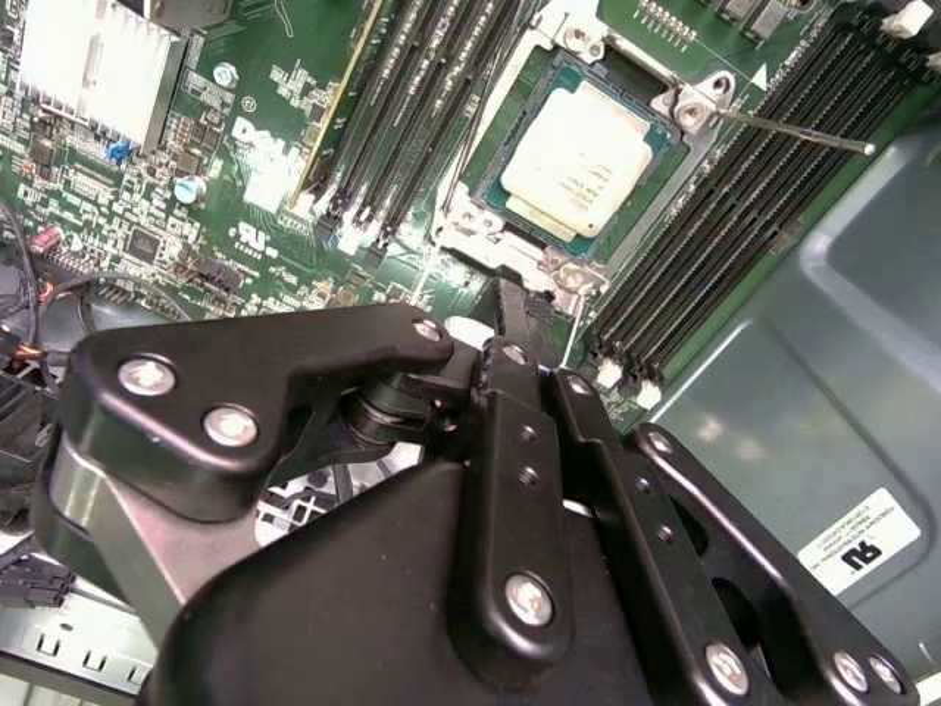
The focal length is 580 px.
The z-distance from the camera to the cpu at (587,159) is 20.2 centimeters.
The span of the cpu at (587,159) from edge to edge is 4.3 centimeters.
